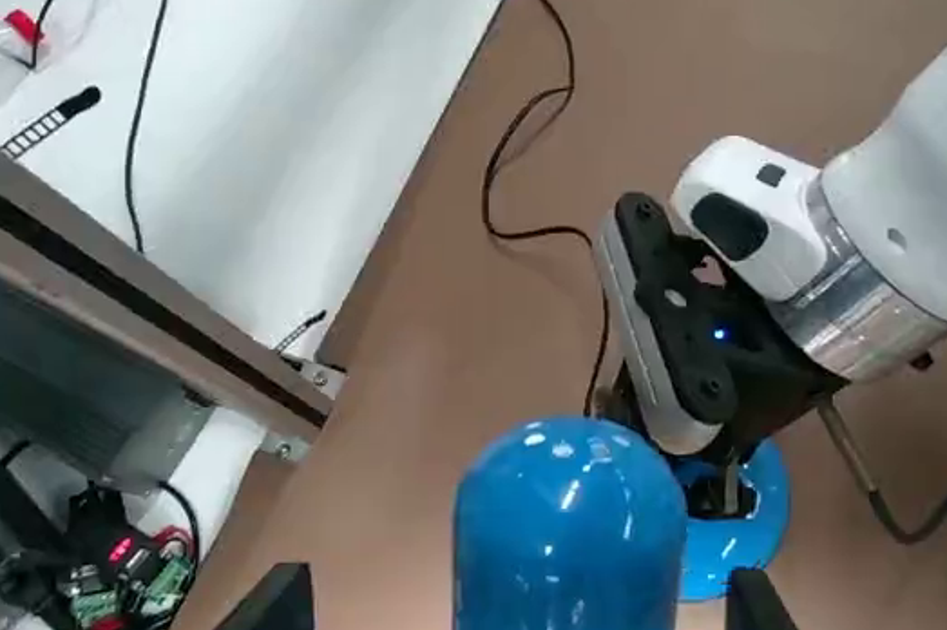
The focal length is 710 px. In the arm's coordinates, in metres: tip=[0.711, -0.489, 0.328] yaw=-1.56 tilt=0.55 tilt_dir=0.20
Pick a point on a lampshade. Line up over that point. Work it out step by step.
Lampshade: at (567, 565)
Spot straight below the gripper: (523, 576)
Offset right in the image ~ 0.012 m
Offset up in the image ~ 0.000 m
Image right, in the arm's axes = (cos(yaw), sin(yaw)) = (cos(-1.56), sin(-1.56)) = (0.011, -1.000)
Image up, in the arm's axes = (-sin(yaw), cos(yaw)) = (1.000, 0.011)
Move = offset right * image right + offset up * image up = 0.012 * (0.011, -1.000) + 0.000 * (1.000, 0.011) = (0.000, -0.012) m
New position = tip + move = (0.711, -0.489) + (0.000, -0.012) = (0.711, -0.501) m
Distance to move = sqrt(0.000**2 + (-0.012)**2) = 0.012 m
Lined up before moving (within 0.02 m)? 0.012 < 0.02, so yes
